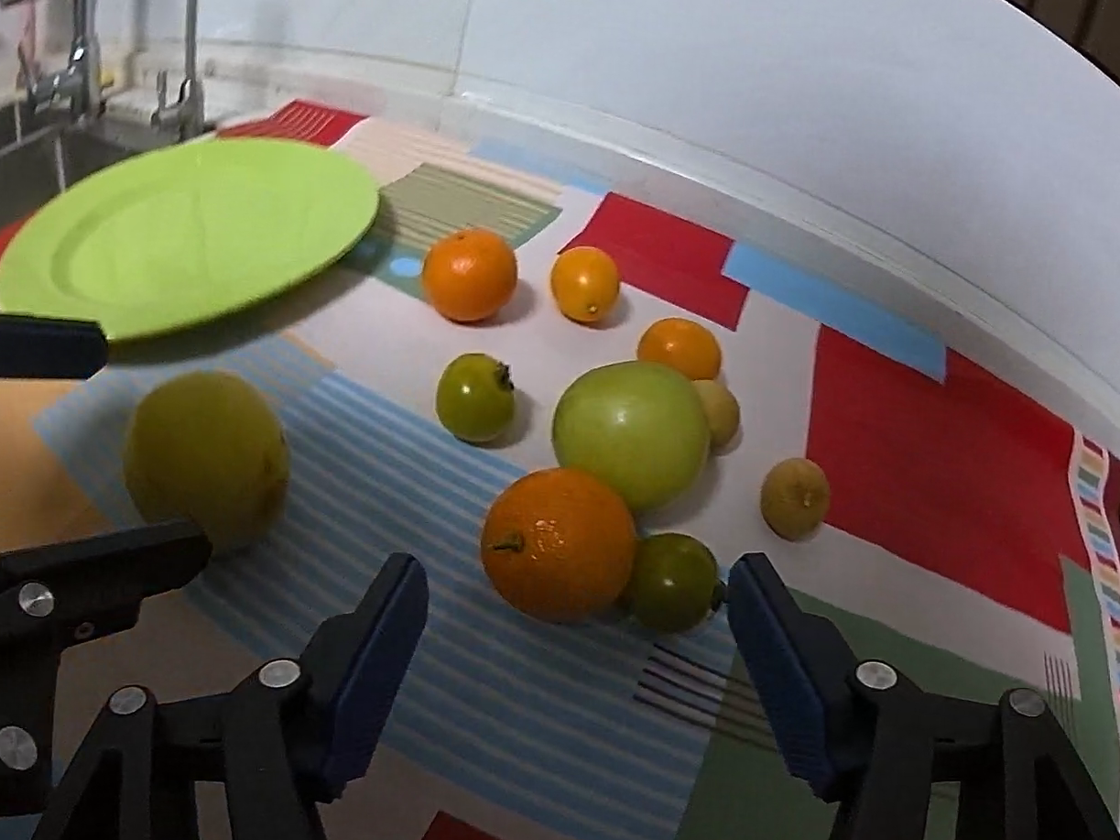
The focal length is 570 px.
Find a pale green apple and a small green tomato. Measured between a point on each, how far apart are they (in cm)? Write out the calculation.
Pale green apple: pixel (631, 433), depth ≈ 15.7 cm
Small green tomato: pixel (672, 580), depth ≈ 14.4 cm
Offset across the image ≈ 4.0 cm
Depth offset = 15.7 - 14.4 = 1.3 cm
Total distance = sqrt(offset across the image^2 + depth offset^2) = sqrt(4.0^2 + 1.3^2) = 4.2 cm
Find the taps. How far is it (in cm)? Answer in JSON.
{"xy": [195, 0], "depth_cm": 28.4}
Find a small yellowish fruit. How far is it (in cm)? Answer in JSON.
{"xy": [794, 497], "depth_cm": 18.2}
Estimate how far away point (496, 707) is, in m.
0.13
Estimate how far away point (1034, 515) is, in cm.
23.7
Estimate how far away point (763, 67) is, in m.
0.29
